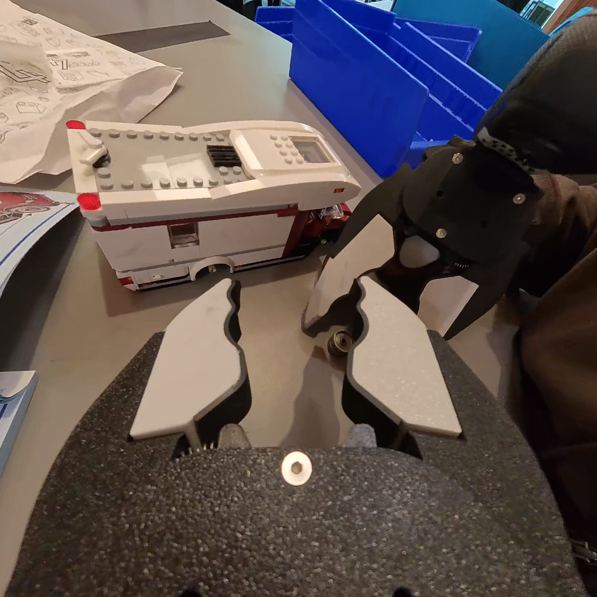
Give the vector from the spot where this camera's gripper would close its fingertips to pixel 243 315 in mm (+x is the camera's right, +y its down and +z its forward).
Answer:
(-40, 22, 40)

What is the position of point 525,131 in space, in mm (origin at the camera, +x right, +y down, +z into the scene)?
(74, -54, 81)

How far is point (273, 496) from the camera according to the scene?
0.046m

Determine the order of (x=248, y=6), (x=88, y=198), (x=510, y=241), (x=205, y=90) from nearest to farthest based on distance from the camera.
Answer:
1. (x=88, y=198)
2. (x=510, y=241)
3. (x=205, y=90)
4. (x=248, y=6)

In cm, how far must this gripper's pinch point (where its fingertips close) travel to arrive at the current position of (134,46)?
43.6

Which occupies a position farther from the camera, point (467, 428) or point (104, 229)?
point (104, 229)

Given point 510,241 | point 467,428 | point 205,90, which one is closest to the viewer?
point 467,428

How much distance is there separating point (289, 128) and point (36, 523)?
21.2 cm

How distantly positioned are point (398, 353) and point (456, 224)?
0.109 m

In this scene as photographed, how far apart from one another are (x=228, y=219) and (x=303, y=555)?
147mm

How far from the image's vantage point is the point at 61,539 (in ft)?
0.144

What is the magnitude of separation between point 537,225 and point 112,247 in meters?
0.310

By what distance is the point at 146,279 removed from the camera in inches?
6.43

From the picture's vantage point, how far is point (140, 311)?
16.5 centimetres

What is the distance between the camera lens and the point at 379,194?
160 mm

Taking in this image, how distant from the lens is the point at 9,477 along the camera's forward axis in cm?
11.2

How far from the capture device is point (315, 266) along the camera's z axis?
228 mm

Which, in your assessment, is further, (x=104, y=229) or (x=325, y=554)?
(x=104, y=229)

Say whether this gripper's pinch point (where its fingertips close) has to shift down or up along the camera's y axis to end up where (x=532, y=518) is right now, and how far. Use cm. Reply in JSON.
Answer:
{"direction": "down", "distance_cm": 5.1}

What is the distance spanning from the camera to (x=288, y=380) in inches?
6.66

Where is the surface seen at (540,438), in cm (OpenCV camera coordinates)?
(19.6, 11.3, 20.2)

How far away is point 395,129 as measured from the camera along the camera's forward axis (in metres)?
0.297

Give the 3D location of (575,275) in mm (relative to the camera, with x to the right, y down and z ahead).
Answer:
(226, -19, 204)

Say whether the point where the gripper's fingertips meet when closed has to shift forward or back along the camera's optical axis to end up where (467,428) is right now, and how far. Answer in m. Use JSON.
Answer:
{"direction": "back", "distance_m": 0.084}

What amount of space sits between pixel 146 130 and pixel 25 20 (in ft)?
1.112

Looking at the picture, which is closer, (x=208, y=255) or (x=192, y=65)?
(x=208, y=255)

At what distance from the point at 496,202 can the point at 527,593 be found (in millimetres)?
163
